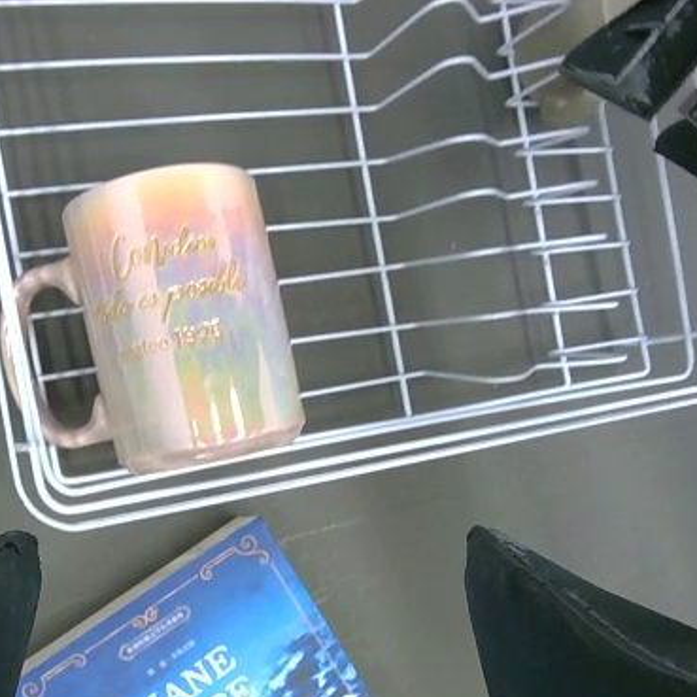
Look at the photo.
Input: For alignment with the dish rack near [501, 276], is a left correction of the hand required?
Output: no
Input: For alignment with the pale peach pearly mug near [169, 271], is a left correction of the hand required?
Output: yes
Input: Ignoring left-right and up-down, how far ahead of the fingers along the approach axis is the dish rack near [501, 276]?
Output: 11.5 inches
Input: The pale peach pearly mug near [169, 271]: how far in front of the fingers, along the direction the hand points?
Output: 6.1 inches
